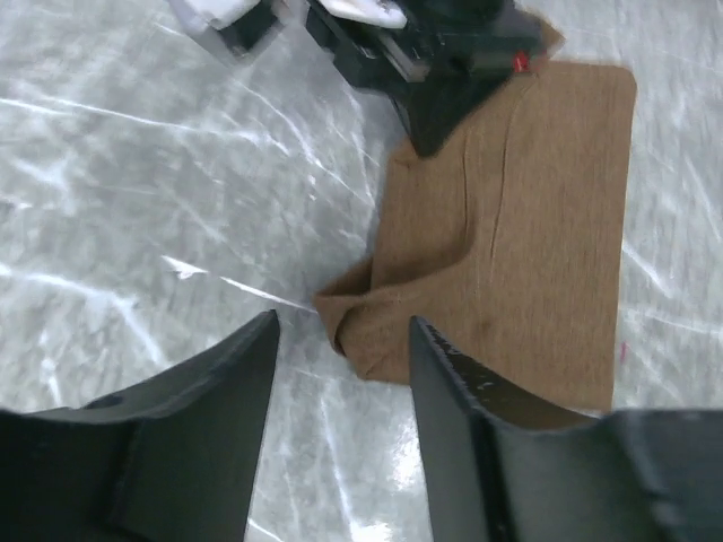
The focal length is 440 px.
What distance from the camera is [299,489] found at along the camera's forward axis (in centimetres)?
25.6

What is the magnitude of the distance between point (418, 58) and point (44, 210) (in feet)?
0.76

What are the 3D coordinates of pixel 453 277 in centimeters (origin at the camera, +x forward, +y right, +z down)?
(28.0, 5.9, 0.2)

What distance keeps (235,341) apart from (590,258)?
0.26 meters

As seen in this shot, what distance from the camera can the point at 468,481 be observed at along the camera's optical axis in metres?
0.06

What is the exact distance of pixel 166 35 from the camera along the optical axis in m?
0.28

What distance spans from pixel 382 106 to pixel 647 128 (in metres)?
0.20

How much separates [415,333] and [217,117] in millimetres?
219

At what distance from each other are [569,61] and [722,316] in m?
0.21

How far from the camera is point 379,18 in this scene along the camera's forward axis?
0.17 metres

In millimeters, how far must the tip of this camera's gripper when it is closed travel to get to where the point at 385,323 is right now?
119

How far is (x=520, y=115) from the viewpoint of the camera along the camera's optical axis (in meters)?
0.31

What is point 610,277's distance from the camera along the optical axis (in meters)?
0.30

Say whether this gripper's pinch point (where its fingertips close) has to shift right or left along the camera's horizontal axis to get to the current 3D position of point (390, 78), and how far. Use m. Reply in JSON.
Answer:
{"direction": "right", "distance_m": 0.019}

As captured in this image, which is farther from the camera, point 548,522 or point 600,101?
point 600,101

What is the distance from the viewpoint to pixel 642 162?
1.051 ft

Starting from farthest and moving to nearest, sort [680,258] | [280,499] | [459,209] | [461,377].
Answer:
[680,258]
[459,209]
[280,499]
[461,377]

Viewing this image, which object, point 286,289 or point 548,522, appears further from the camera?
point 286,289

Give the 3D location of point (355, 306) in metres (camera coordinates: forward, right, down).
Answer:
(0.260, -0.003, 0.019)

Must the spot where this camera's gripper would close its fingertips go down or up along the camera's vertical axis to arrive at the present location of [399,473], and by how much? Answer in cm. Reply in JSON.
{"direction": "down", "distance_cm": 10.3}

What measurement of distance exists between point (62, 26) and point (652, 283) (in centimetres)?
42.6

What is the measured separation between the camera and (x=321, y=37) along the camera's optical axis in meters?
0.19

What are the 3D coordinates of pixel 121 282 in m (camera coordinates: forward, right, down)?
(0.259, -0.141, 0.005)

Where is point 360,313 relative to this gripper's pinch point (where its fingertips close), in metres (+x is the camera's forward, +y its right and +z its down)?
(0.113, 0.007, 0.006)

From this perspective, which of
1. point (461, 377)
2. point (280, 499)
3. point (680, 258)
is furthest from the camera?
point (680, 258)

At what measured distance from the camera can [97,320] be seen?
0.834 feet

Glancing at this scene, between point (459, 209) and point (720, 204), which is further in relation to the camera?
point (720, 204)
